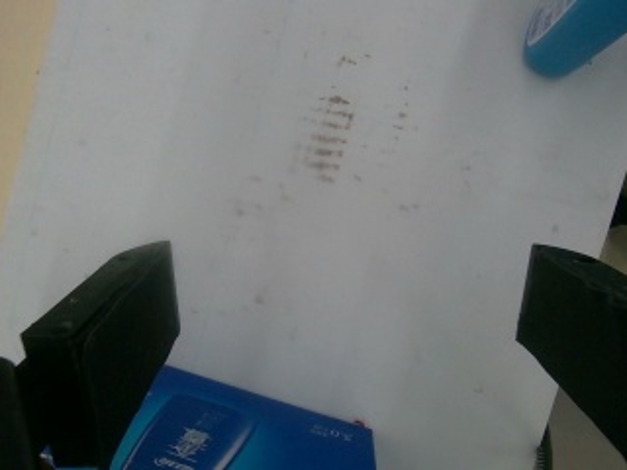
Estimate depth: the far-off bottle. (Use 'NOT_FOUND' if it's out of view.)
~0.286 meters.
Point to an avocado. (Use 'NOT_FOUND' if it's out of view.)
NOT_FOUND
